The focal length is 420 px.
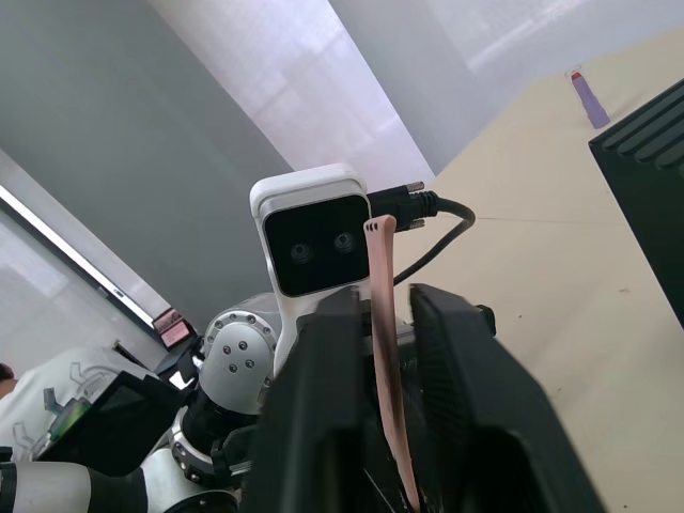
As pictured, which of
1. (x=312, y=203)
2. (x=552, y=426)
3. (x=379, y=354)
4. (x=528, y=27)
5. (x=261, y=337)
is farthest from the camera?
(x=528, y=27)

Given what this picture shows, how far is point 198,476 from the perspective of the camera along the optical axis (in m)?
0.279

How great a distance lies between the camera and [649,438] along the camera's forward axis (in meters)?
0.218

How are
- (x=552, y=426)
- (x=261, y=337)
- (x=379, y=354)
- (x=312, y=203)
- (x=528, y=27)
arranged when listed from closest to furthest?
(x=552, y=426) < (x=379, y=354) < (x=312, y=203) < (x=261, y=337) < (x=528, y=27)

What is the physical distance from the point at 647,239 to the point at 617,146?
0.045 meters

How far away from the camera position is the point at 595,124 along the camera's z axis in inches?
19.44

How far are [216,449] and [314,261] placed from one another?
17.3 centimetres

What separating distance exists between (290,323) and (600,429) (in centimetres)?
19.3

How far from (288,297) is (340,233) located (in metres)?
0.035

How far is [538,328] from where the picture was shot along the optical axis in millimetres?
323

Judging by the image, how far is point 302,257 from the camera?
0.168 metres

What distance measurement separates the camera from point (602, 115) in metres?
0.487

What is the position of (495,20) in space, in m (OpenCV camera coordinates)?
(0.341, -0.531, 0.929)

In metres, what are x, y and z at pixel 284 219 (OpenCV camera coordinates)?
(-0.022, -0.014, 0.161)

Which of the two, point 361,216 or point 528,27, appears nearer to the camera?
point 361,216

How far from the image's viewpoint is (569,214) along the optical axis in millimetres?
407

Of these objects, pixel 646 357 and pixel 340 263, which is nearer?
pixel 340 263

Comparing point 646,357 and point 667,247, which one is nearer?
point 667,247

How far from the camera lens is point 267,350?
24.9 centimetres

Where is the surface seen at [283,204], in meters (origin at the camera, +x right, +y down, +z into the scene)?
(-0.022, -0.020, 0.159)

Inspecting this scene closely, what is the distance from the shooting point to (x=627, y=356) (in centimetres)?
26.0

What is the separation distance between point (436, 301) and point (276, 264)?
0.096 m

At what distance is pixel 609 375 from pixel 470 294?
0.545 feet
